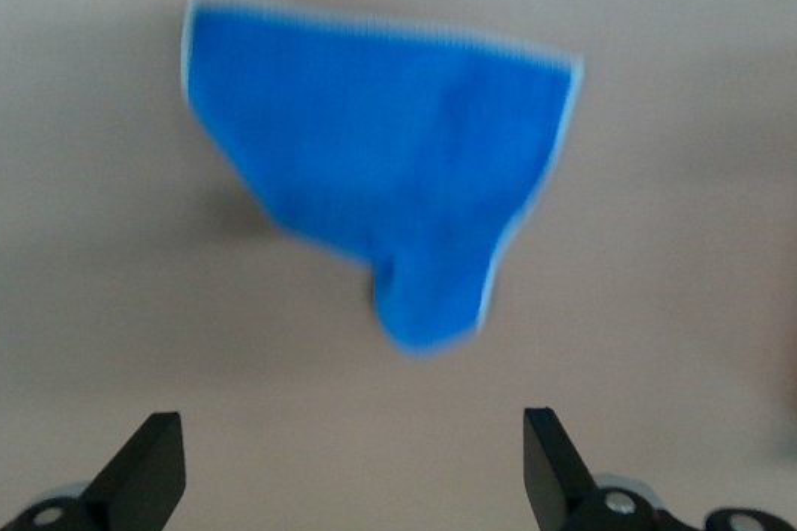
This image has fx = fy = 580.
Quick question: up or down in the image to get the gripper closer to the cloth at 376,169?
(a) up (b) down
(a)
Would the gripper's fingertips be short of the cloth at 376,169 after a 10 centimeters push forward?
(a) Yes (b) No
(a)
